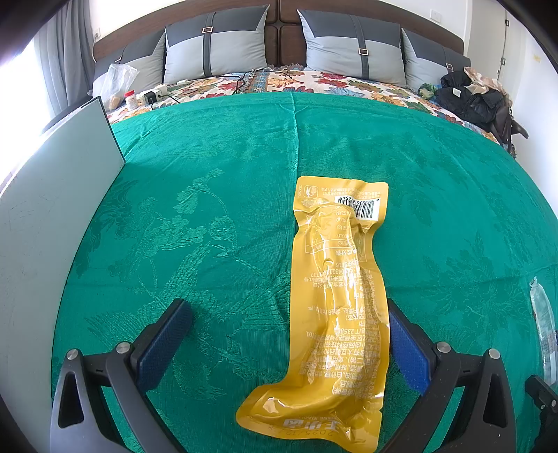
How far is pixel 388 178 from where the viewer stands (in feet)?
0.570

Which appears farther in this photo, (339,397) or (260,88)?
(260,88)

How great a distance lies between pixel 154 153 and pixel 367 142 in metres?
0.249

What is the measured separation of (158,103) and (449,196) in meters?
0.898

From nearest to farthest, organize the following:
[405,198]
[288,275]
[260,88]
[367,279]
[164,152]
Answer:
[367,279] → [288,275] → [405,198] → [164,152] → [260,88]

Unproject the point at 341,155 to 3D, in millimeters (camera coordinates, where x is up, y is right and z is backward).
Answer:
(81, 59, -192)

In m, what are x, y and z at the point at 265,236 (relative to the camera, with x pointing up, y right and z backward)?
(0.002, -0.010, -0.137)

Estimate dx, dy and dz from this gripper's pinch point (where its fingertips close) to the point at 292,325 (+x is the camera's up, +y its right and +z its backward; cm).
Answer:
(-0.4, 0.5, 4.0)

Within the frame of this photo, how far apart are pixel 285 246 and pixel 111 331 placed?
5.05 inches

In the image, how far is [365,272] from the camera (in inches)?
3.99

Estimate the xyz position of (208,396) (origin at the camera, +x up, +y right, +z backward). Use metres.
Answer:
(-0.077, -0.036, -0.080)

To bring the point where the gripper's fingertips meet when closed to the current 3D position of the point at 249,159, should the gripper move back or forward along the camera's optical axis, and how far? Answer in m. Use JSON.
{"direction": "forward", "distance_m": 0.058}

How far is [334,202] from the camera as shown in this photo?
0.131 meters

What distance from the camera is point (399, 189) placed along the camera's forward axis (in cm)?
16.6

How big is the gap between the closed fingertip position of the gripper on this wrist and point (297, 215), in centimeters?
5.1

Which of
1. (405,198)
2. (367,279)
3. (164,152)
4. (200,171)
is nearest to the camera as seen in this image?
(367,279)

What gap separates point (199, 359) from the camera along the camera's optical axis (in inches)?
3.61

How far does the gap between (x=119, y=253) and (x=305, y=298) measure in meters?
0.139

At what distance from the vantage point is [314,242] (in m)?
0.115

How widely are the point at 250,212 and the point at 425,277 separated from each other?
127 millimetres

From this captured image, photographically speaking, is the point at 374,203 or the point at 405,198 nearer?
the point at 374,203

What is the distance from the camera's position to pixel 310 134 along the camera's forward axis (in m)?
0.218

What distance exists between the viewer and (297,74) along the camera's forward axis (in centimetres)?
73.7

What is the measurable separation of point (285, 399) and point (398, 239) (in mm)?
121

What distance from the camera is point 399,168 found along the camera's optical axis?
0.185 m

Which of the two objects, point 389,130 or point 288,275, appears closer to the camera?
point 288,275

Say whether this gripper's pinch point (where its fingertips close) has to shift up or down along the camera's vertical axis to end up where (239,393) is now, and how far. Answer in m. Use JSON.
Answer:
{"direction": "down", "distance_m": 0.040}
